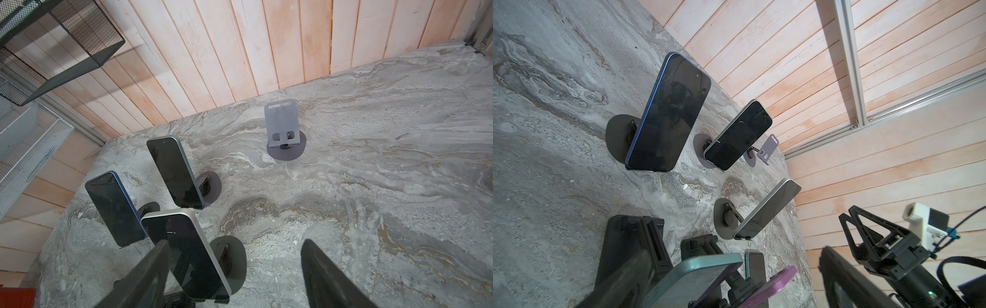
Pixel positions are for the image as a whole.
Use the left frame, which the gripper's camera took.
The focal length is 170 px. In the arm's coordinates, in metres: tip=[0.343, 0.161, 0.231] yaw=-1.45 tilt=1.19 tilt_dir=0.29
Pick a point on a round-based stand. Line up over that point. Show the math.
Round-based stand: pixel (232, 261)
Where the gripper would land: (295, 285)
Gap right in the image ~ -0.098 m
Gap up in the image ~ 0.033 m
Image right, in the arm's axes = (cos(yaw), sin(yaw)) = (cos(-1.45), sin(-1.45)) = (0.121, -0.993)
Image up, in the arm's axes = (-sin(yaw), cos(yaw)) = (0.993, 0.121)
Move = gap right * image right + gap up * image up = -0.098 * (0.121, -0.993) + 0.033 * (0.993, 0.121) = (0.021, 0.101) m
Target = tip + move = (0.343, 0.161) + (0.021, 0.101) = (0.364, 0.262) m
Length of the move = sqrt(0.021**2 + 0.101**2) = 0.103 m
Lined up before moving (within 0.02 m)? 0.103 >= 0.02, so no
